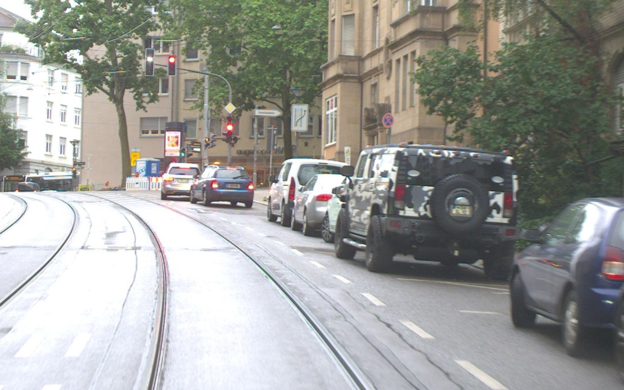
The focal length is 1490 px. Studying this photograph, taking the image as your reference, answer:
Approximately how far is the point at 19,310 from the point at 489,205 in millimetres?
8388

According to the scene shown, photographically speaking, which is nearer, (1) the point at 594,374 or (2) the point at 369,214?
(1) the point at 594,374

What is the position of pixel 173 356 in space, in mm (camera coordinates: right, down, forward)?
(-1084, 1253, 11641)

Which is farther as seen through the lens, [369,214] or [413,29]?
[413,29]

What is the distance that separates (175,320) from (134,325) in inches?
19.3

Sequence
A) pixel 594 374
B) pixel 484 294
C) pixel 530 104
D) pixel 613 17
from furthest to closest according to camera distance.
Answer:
1. pixel 613 17
2. pixel 530 104
3. pixel 484 294
4. pixel 594 374

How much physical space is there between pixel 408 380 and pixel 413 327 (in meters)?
3.60

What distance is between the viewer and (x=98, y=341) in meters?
12.4

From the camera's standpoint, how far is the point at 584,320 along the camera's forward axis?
12425mm

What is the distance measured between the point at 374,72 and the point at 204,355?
53439 millimetres

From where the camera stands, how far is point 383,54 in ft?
208

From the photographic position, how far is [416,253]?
2214 cm

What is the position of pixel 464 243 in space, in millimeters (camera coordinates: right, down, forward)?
(2200, 695, 21574)

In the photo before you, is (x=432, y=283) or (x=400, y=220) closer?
(x=432, y=283)

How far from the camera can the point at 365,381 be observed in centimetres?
1023

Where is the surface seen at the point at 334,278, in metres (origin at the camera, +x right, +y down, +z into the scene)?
(0.30, 1.09, 19.57)

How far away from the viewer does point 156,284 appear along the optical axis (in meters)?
18.0

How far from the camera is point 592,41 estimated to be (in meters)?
31.7

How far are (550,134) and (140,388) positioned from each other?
71.8 ft

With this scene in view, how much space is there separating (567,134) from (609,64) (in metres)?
1.73

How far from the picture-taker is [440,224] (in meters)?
21.5

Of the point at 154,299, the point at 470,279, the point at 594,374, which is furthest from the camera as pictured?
the point at 470,279

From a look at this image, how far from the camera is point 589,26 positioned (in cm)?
3206
